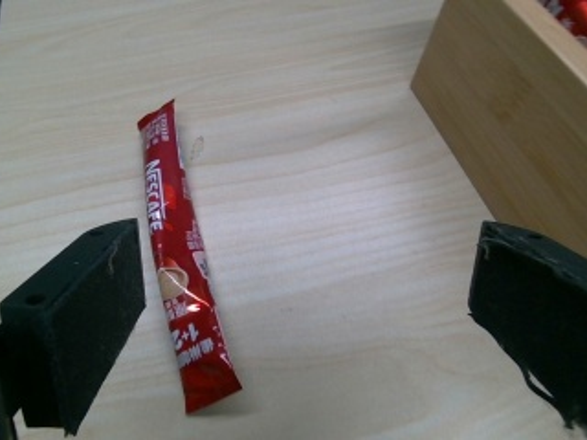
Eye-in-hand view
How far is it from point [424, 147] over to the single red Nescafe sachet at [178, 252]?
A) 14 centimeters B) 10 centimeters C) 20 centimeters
A
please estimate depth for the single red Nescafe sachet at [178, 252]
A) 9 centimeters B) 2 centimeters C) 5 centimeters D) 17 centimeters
D
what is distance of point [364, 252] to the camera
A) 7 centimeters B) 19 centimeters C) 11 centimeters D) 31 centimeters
B
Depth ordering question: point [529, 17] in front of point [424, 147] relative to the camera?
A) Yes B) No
A
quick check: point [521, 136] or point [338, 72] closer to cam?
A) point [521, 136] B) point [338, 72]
A
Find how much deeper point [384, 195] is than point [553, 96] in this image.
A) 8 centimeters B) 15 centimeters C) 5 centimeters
C
